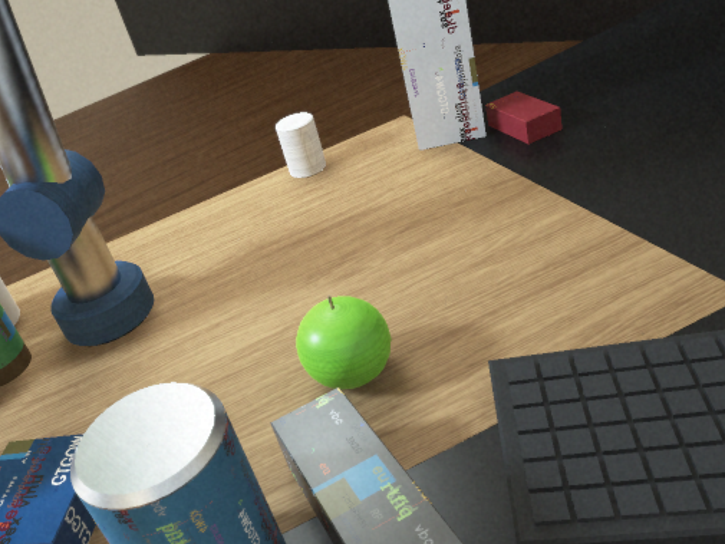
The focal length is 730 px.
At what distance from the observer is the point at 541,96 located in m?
0.781

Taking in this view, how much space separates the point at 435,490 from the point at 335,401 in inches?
2.82

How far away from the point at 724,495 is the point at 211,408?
23.2cm

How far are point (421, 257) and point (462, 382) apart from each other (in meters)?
0.149

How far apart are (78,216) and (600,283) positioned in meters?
0.379

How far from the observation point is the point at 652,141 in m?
0.651

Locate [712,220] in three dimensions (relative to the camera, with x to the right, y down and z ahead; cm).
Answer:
(24.4, -3.6, 54.1)

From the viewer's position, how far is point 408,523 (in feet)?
1.095

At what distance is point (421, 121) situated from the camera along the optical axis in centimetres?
72.5

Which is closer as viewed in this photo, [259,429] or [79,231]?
[259,429]

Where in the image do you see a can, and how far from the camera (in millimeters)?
[183, 508], 297 millimeters

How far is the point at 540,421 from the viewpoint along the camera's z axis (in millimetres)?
399

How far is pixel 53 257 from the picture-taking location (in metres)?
0.540

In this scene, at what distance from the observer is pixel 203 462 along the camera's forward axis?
0.299 metres

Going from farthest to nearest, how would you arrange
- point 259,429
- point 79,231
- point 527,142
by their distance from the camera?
point 527,142 → point 79,231 → point 259,429

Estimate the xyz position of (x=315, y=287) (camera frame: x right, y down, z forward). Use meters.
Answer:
(-0.039, 0.013, 0.583)

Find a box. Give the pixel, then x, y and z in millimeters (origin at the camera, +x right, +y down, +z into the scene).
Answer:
[524,116], at (149, -144, 695)

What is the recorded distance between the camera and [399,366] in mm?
484
